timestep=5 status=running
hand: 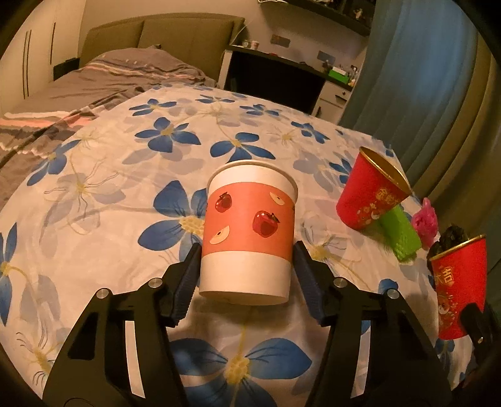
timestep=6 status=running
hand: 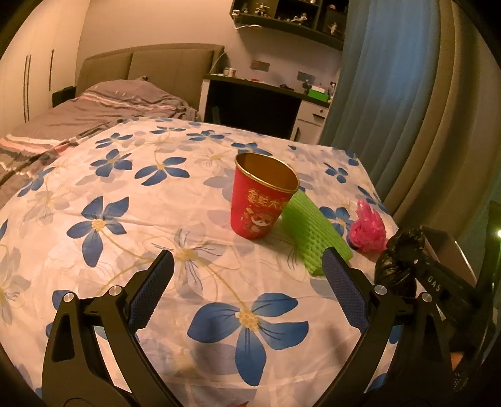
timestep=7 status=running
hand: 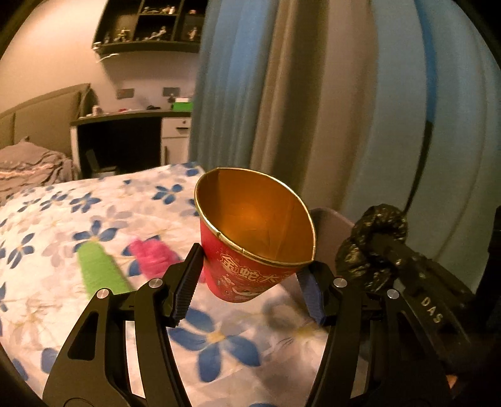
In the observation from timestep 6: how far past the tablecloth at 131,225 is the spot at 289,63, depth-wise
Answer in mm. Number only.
1266
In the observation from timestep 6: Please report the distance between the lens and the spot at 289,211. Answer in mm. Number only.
244
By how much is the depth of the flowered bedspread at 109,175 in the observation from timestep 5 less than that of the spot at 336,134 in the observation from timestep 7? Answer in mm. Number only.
193
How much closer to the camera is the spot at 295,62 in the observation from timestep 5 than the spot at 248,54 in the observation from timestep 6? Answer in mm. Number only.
405
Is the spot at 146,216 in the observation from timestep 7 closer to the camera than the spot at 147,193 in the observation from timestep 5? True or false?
False
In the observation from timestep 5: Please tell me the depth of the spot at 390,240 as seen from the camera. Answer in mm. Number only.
206
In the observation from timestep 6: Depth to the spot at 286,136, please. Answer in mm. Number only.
1394
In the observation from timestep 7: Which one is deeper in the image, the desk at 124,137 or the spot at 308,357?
desk at 124,137
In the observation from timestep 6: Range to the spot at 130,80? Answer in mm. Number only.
1297
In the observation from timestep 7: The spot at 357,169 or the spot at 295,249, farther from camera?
spot at 357,169
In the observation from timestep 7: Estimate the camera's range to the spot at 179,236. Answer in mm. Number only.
327
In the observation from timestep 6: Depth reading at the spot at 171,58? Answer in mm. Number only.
1267
